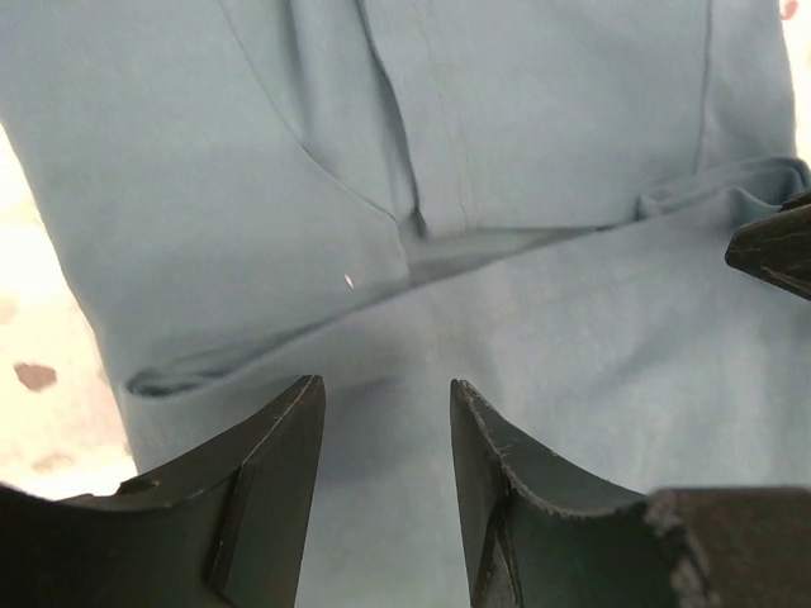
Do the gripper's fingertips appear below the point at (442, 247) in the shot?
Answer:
yes
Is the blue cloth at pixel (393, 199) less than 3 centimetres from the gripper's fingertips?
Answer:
no
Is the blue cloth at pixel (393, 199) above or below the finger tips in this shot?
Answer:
above
